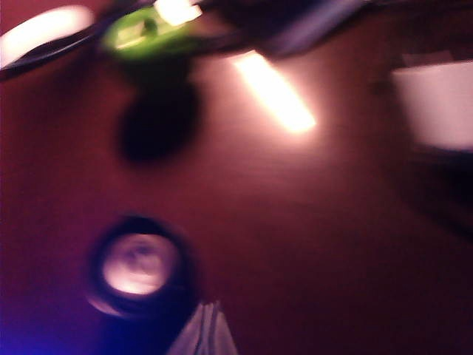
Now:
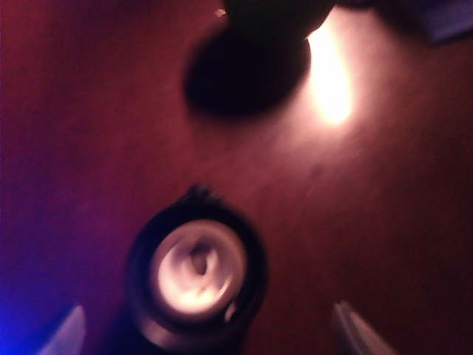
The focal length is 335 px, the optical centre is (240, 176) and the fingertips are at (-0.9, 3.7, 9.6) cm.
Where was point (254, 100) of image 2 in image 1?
[168, 141]
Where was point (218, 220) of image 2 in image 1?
[148, 232]
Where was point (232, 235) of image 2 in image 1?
[161, 240]
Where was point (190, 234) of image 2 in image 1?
[130, 245]
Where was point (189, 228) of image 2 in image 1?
[128, 242]
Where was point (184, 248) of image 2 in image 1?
[128, 254]
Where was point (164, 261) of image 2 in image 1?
[114, 265]
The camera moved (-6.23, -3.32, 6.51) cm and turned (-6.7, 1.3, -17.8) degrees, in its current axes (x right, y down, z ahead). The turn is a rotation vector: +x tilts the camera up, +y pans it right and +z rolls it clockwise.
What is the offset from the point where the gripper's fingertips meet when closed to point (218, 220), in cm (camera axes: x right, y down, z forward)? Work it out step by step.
Match in image 1: (148, 232)
Lens distortion: small
With the camera's turn undone = (148, 232) rotated by (6.7, -1.3, 17.8) degrees = (134, 161)
Parallax in x = 134 - 218 = -84 px
Pixels from centre = 134 - 240 = -106 px
Depth = (focal length * move right - pixels from centre * move ahead) / parallax = (335 * (-6.23) - (-106) * 6.51) / (-84) = (-2087.05 - (-690.06)) / (-84) = -1396.99 / (-84) = 16.6 cm
Right of the camera = (x - centre x) * depth / focal length = (218 - 240) * 16.6 / 335 = -1.1 cm
Down from the camera = (y - centre y) * depth / focal length = (220 - 176) * 16.6 / 335 = 2.2 cm
From the fingertips = (right, down, depth) - fingertips = (-1.1, 2.2, 16.6) - (-0.9, 3.7, 9.6) = (-0.2, -1.5, 7.0) cm
Would closing now pinch that exact spot? no
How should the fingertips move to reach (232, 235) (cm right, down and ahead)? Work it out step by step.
Match in image 1: (161, 240)
Lens distortion: small
With the camera's turn undone = (161, 240) rotated by (6.7, -1.3, 17.8) degrees = (144, 173)
Parallax in x = 144 - 232 = -88 px
Pixels from centre = 144 - 240 = -96 px
Depth = (focal length * move right - pixels from centre * move ahead) / parallax = (335 * (-6.23) - (-96) * 6.51) / (-88) = (-2087.05 - (-624.96)) / (-88) = -1462.09 / (-88) = 16.6 cm
Right of the camera = (x - centre x) * depth / focal length = (232 - 240) * 16.6 / 335 = -0.4 cm
Down from the camera = (y - centre y) * depth / focal length = (235 - 176) * 16.6 / 335 = 2.9 cm
From the fingertips = (right, down, depth) - fingertips = (-0.4, 2.9, 16.6) - (-0.9, 3.7, 9.6) = (0.5, -0.8, 7.0) cm
Would closing now pinch that exact spot? no
